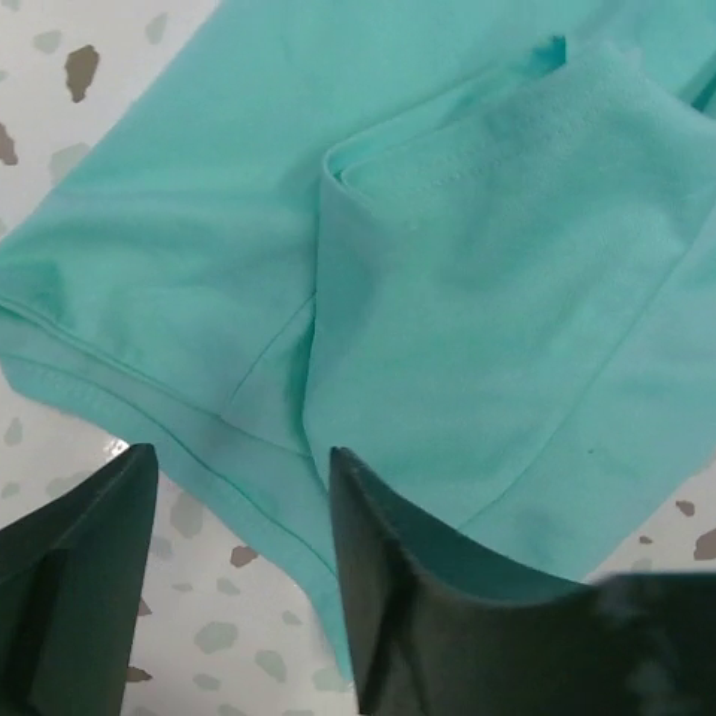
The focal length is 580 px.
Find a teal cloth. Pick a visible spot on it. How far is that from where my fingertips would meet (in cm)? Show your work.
Where the fingertips would meet: pixel (241, 459), depth ~ 14.8 cm
Teal cloth: pixel (418, 234), depth ~ 19.6 cm
Forward = object depth - fingertip depth = 19.6 - 14.8 = 4.8 cm
Right of the fingertips ~ 5.7 cm
Down from the fingertips ~ -6.8 cm
Total distance = sqrt(forward**2 + right**2 + down**2) = sqrt(4.8**2 + 5.7**2 + (-6.8)**2) = 10.1 cm
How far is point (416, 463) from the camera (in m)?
0.216
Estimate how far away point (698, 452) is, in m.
0.220
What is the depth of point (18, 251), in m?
0.204
